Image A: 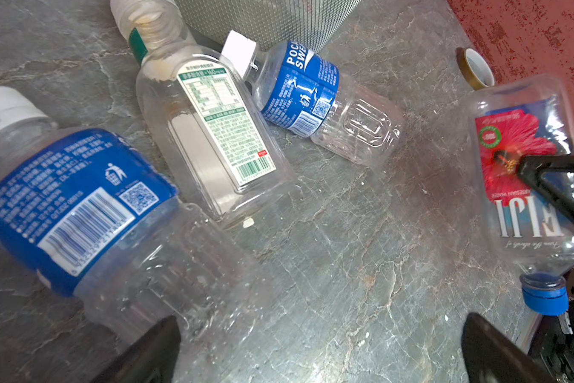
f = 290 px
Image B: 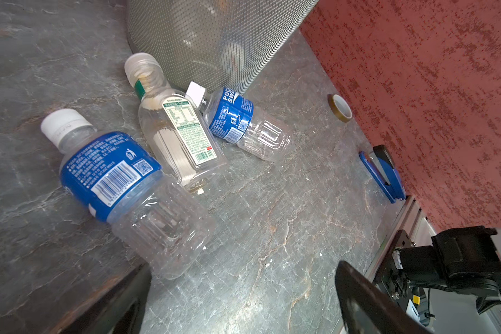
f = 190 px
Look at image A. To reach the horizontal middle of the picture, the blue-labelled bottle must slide right.
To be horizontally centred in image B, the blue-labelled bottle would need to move right.
